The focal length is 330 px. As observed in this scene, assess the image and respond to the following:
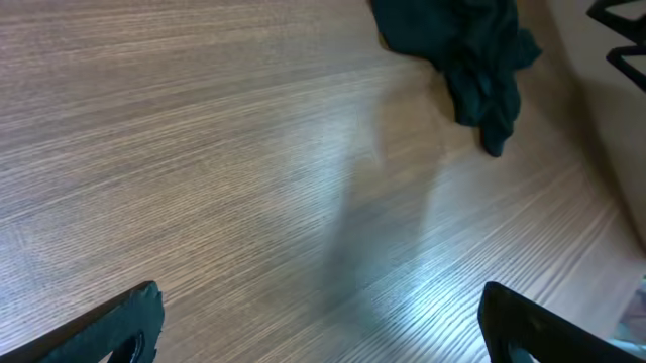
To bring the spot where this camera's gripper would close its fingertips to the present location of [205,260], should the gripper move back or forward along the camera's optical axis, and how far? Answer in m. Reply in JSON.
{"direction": "forward", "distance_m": 0.183}

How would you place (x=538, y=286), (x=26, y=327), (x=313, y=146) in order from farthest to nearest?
(x=538, y=286) → (x=313, y=146) → (x=26, y=327)

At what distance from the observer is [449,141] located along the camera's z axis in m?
0.452

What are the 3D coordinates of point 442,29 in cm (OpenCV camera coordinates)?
(15.7, -20.2, 43.1)

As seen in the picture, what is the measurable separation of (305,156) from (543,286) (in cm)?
42.7

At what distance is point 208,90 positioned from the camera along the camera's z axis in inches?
12.07

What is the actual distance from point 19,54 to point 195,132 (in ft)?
0.438

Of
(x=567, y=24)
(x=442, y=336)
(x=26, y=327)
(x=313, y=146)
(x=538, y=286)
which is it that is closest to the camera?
(x=26, y=327)

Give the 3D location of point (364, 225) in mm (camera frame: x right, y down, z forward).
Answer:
(45, 48, 361)

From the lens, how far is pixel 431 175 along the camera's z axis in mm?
424

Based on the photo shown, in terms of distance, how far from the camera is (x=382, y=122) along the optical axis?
1.312 feet

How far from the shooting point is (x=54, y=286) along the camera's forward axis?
0.750 ft

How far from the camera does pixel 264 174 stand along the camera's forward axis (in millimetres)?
317

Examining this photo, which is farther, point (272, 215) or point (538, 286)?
point (538, 286)

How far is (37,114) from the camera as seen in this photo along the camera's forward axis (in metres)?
0.242

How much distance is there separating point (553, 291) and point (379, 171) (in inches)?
14.32

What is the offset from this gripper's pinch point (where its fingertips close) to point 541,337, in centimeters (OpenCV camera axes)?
(4.8, 0.0, -2.6)

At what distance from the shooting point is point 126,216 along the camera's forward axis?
0.257 metres

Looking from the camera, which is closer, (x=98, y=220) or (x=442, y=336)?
(x=98, y=220)

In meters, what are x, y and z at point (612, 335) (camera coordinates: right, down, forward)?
(0.498, 0.265, 0.560)

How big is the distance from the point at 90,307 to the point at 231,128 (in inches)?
7.10

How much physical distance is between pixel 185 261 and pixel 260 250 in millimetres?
65

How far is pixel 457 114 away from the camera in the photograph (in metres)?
0.472

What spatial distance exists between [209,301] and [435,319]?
10.24 inches

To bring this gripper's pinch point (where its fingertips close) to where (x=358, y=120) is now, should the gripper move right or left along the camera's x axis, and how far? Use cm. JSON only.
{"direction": "right", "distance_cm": 4.2}

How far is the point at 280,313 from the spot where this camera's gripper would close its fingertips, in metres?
0.225

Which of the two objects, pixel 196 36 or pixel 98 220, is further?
pixel 196 36
